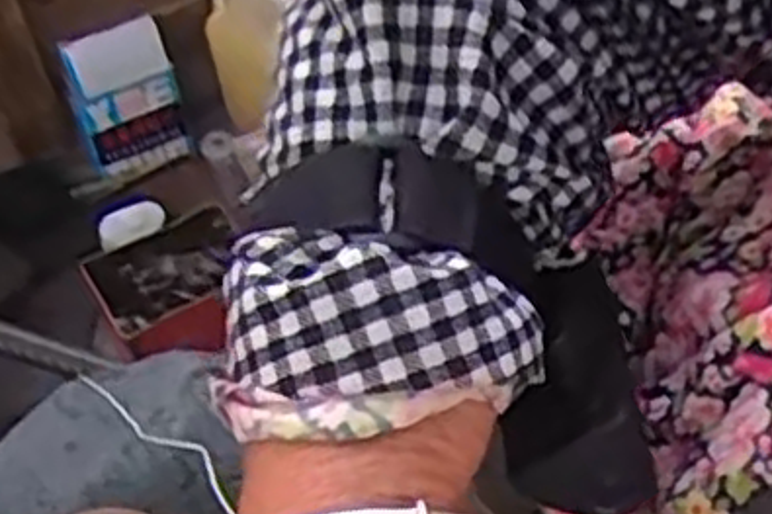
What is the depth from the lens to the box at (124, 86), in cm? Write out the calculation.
Edge pixels: (99, 31), (147, 171)
True size across the view ~ 9.8 cm
Size in the image = sqrt((147 - 99)**2 + (171 - 31)**2) = 148 px
Focal length ~ 1200 px
Distance from the camera = focal length * true size / size in the image = 1200 * 9.8 / 148 = 79.5 cm
